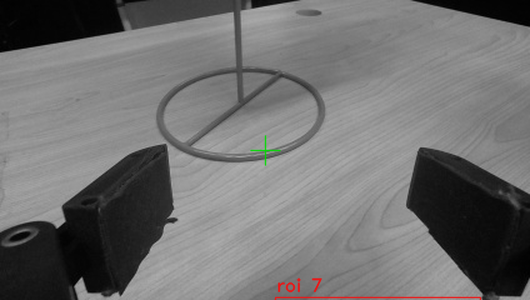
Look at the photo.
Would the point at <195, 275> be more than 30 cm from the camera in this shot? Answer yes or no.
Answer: No.
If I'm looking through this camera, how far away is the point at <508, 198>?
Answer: 6.1 cm.
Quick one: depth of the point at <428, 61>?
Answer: 34.6 cm.
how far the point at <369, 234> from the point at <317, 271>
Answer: 4.1 cm.
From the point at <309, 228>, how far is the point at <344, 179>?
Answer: 4.9 cm.
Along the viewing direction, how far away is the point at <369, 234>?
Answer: 16.0 cm.
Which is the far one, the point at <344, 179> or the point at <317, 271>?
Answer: The point at <344, 179>.
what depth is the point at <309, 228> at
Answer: 16.4 cm.
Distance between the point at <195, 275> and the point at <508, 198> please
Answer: 13.5 cm.
